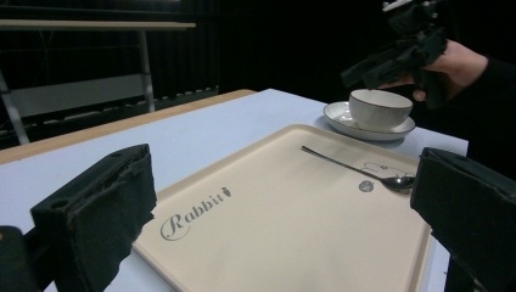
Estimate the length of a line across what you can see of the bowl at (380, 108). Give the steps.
True size ≈ 10.4 cm
Edges: (350, 108), (409, 113)
Size in pixels = √((409 - 350)² + (113 - 108)²) = 59 px
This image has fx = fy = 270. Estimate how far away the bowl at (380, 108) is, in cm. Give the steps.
Distance from the camera = focal length · true size / size in pixels = 270 · 10.4 / 59 = 47.6 cm
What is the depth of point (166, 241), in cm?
25.5
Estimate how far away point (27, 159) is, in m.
0.369
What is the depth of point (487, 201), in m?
0.062
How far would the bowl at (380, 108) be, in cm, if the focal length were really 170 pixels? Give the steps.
Distance from the camera = focal length · true size / size in pixels = 170 · 10.4 / 59 = 30.0 cm
